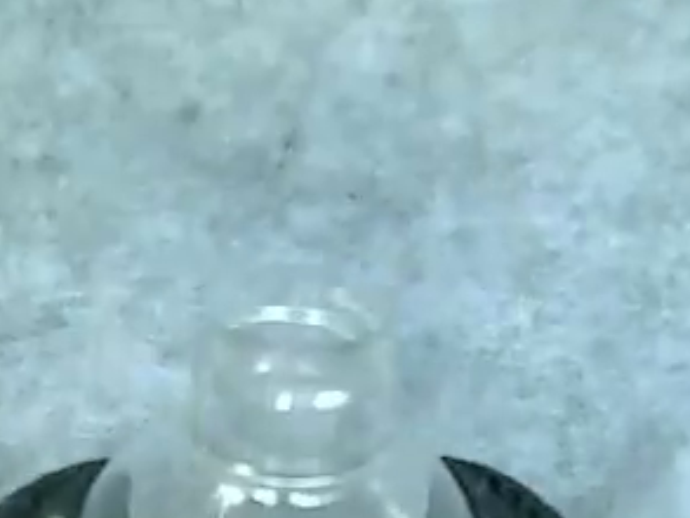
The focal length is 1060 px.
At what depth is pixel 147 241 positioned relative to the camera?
14.2 centimetres

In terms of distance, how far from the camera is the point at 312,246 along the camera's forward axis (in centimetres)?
14.2

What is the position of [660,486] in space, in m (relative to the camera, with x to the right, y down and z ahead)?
(0.046, 0.033, 0.156)

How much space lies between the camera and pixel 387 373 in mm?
146

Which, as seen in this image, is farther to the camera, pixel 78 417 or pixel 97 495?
pixel 78 417

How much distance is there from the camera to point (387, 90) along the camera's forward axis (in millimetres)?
135

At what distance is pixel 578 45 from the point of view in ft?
0.436

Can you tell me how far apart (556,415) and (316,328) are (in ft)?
0.123

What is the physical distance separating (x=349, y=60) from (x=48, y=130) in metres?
0.040

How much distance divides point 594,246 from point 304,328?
40 millimetres

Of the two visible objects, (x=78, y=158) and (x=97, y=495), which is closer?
(x=97, y=495)

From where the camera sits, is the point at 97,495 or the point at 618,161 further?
the point at 618,161

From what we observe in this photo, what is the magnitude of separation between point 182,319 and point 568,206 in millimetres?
54

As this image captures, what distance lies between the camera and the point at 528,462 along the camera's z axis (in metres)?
0.154

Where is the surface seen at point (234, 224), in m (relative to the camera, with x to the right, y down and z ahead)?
(-0.015, -0.005, 0.141)

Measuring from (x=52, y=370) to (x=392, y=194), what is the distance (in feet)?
0.178

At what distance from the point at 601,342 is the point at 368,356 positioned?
0.032 meters

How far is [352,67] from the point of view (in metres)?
0.134

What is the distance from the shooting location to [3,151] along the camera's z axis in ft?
0.451

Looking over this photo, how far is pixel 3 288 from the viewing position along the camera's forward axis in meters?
0.144

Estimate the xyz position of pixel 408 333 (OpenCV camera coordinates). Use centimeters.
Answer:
(0.9, 1.0, 14.7)
